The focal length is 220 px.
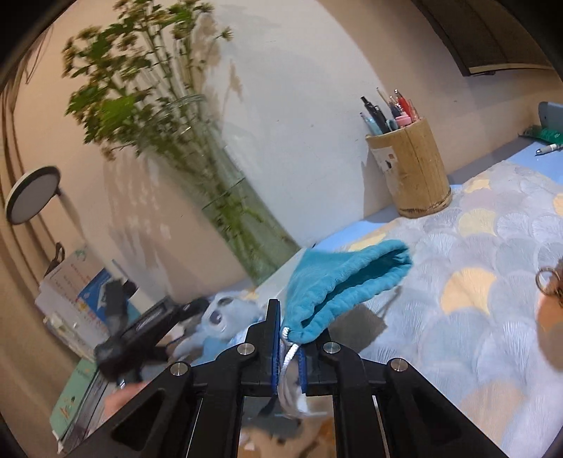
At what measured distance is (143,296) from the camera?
0.40 meters

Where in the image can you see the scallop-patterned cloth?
[493, 254]

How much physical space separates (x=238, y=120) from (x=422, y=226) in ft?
0.96

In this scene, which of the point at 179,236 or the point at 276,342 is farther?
the point at 179,236

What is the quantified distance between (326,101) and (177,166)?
0.746ft

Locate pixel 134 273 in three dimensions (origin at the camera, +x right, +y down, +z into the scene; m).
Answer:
(-0.377, 0.059, 0.455)

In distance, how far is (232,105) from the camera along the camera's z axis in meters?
0.27

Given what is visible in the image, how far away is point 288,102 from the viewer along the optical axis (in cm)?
26.4

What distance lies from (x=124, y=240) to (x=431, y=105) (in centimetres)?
66.8

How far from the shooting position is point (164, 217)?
0.37 metres

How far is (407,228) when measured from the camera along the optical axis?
0.768ft

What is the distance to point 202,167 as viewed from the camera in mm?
250

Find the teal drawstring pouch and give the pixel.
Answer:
[338,282]

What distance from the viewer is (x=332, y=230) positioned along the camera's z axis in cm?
35.7

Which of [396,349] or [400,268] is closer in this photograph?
[400,268]

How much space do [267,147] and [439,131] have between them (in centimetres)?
29.0

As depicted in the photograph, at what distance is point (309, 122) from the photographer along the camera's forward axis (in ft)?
0.91

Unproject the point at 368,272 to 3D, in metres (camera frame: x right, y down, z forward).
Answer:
(0.043, 0.011, 0.104)

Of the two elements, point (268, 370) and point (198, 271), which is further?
point (198, 271)
